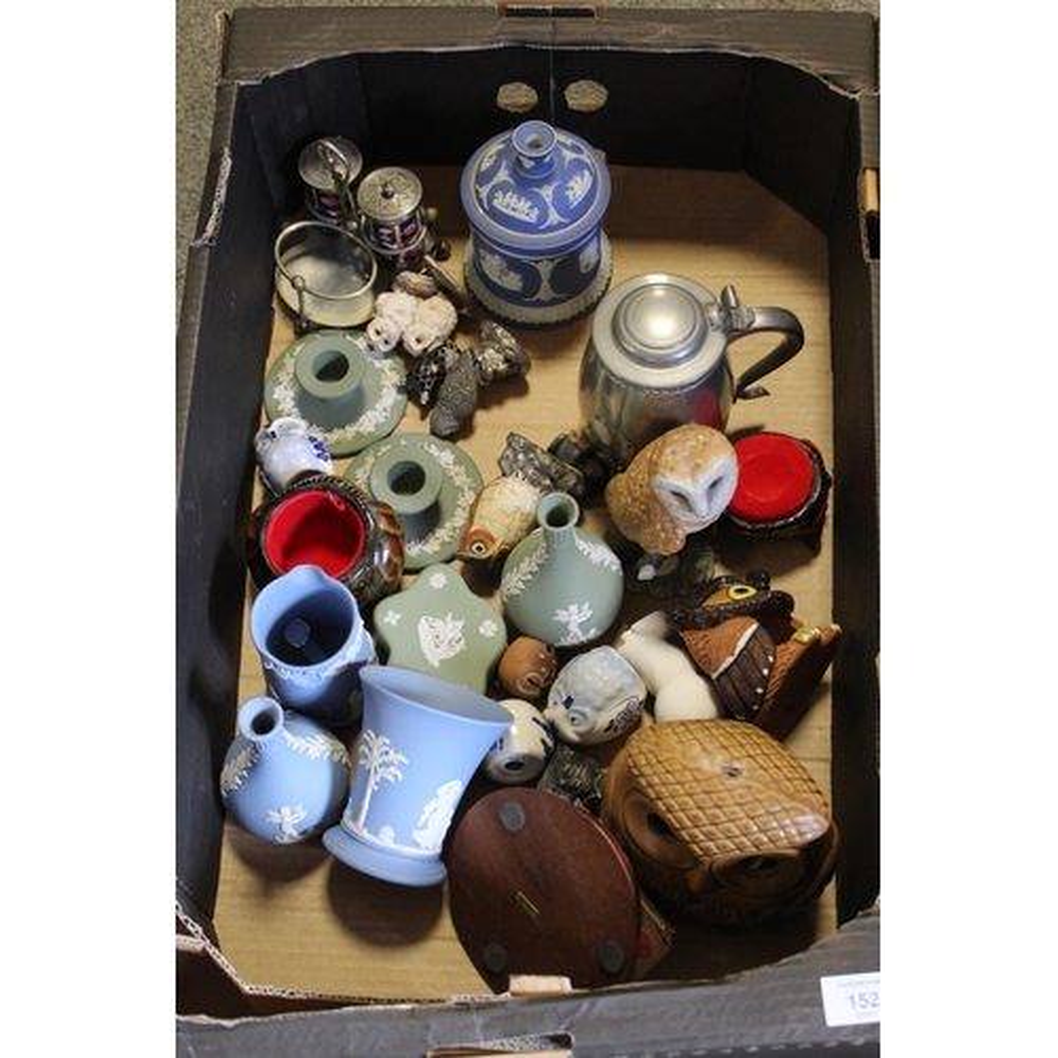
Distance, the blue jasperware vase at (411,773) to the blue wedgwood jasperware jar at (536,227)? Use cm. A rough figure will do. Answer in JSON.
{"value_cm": 39}
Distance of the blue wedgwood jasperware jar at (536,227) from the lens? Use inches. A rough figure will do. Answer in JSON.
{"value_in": 50}
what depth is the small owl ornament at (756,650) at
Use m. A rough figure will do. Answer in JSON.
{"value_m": 1.18}
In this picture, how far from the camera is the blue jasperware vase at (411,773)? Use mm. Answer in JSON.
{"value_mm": 1124}
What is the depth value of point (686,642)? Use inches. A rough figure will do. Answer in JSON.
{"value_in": 47}
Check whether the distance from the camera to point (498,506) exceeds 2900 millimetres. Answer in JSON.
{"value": false}
